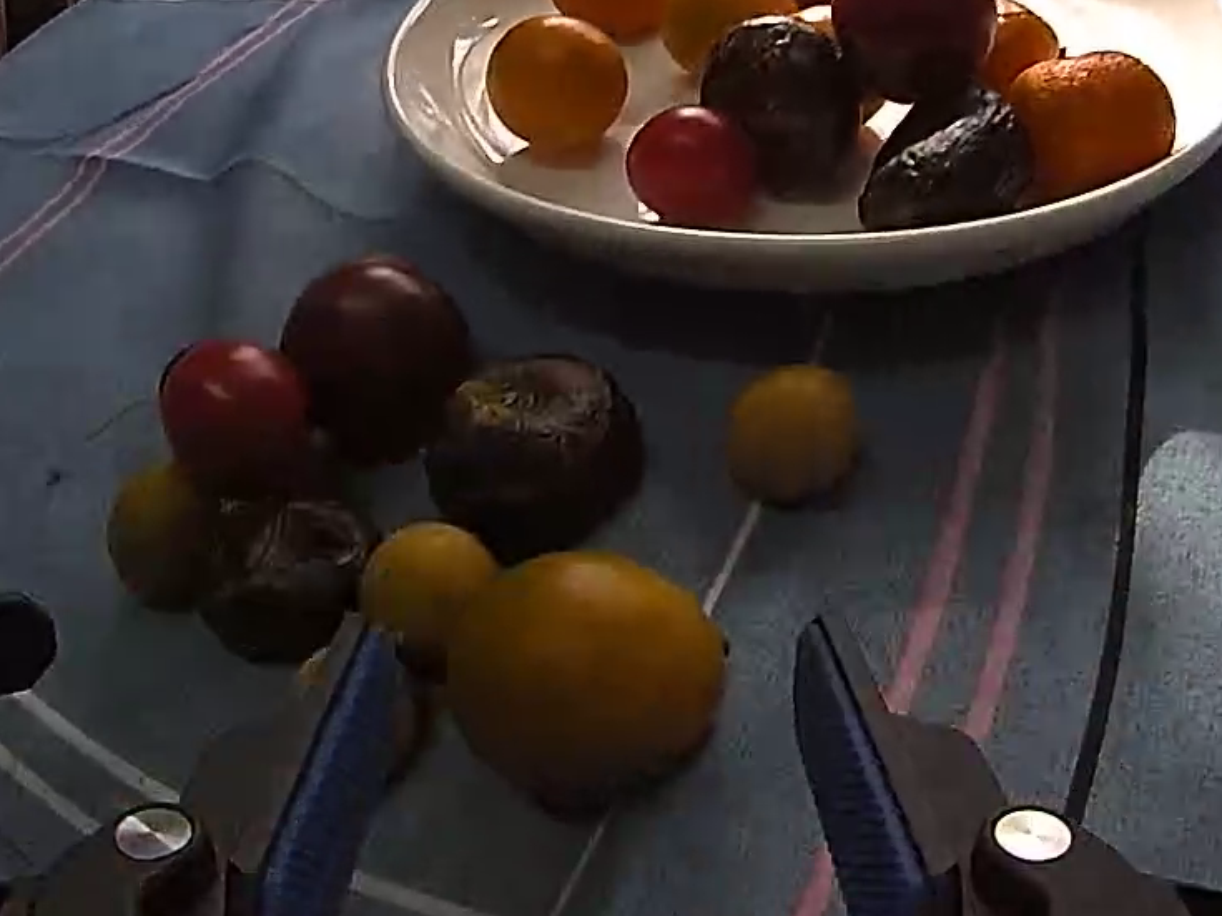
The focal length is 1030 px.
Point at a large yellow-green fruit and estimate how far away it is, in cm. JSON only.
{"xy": [577, 662], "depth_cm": 14.1}
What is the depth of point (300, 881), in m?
0.077
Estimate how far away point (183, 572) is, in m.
0.189
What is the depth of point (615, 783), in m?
0.148
